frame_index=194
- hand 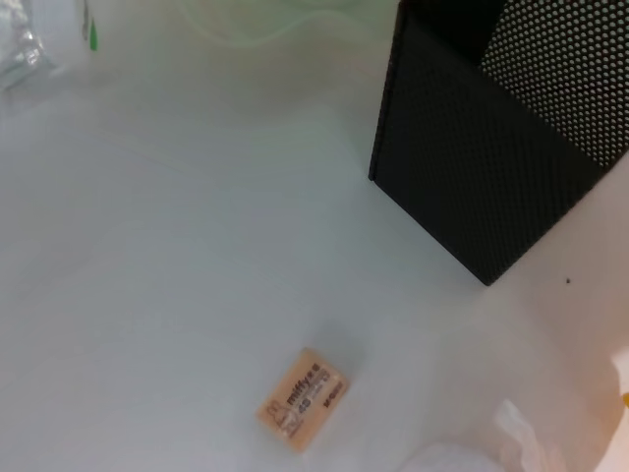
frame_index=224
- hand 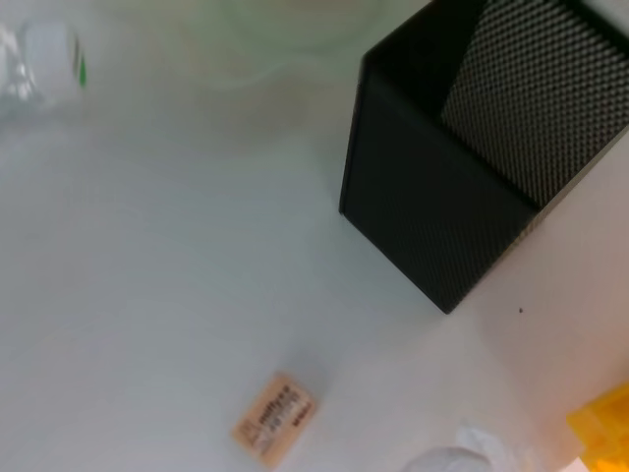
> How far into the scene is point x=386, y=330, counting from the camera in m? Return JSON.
{"value_m": 0.264}
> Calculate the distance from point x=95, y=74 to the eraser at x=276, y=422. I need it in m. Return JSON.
{"value_m": 0.200}
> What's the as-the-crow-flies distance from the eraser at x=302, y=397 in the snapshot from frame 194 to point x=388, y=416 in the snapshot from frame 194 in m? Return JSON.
{"value_m": 0.035}
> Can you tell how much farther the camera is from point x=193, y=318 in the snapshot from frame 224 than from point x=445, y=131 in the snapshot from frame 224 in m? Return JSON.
{"value_m": 0.088}
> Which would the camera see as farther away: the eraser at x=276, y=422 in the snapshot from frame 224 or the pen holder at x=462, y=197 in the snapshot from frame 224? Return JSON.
{"value": "eraser"}
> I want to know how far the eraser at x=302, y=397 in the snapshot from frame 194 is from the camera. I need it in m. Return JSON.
{"value_m": 0.220}
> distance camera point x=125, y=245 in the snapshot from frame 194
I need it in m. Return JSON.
{"value_m": 0.252}
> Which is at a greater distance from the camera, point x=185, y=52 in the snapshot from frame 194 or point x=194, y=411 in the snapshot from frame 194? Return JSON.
{"value": "point x=185, y=52 in the snapshot from frame 194"}
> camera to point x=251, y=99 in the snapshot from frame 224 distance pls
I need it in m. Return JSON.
{"value_m": 0.308}
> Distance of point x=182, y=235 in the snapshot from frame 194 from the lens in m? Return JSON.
{"value_m": 0.254}
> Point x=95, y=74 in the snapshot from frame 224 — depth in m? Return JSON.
{"value_m": 0.310}
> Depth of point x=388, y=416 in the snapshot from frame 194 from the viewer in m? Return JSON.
{"value_m": 0.228}
